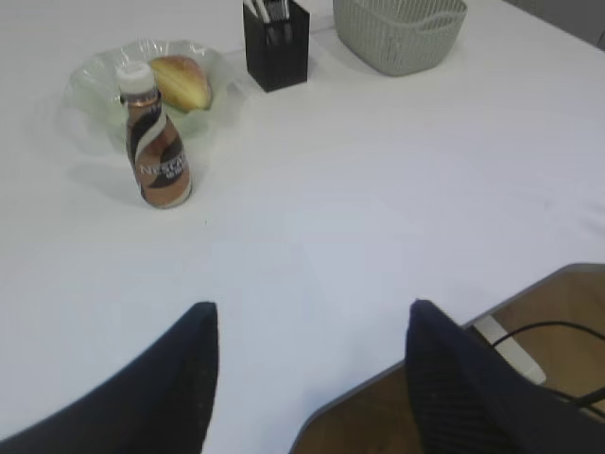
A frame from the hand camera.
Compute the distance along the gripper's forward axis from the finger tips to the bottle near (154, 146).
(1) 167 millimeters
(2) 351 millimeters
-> 2
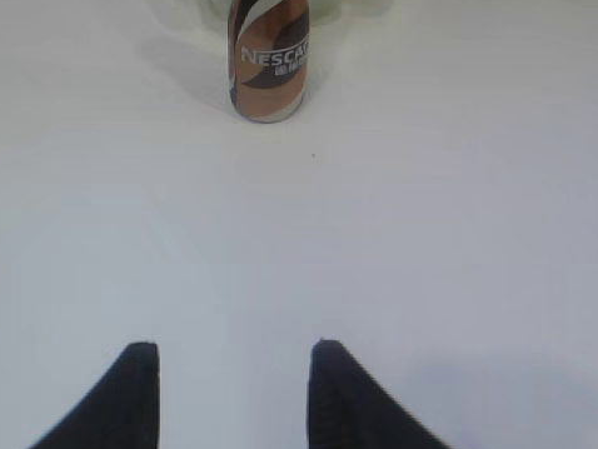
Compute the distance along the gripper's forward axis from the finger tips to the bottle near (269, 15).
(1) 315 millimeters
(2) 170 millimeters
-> 1
